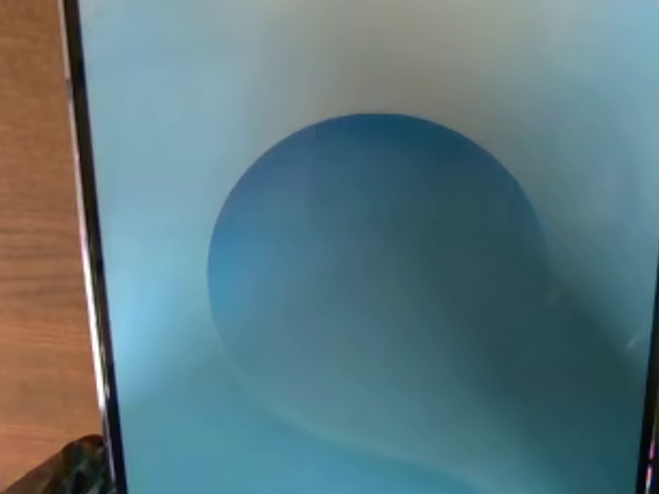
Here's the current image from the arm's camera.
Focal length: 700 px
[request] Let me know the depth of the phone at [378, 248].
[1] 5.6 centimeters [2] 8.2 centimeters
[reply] [2]
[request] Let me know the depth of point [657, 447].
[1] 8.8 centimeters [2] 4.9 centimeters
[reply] [1]
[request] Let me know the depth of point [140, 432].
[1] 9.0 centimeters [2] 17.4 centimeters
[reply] [1]
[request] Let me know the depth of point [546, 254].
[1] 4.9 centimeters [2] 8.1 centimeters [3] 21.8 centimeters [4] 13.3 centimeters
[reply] [2]
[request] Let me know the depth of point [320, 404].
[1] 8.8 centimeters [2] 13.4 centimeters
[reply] [1]
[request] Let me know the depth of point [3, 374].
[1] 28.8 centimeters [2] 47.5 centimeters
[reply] [1]
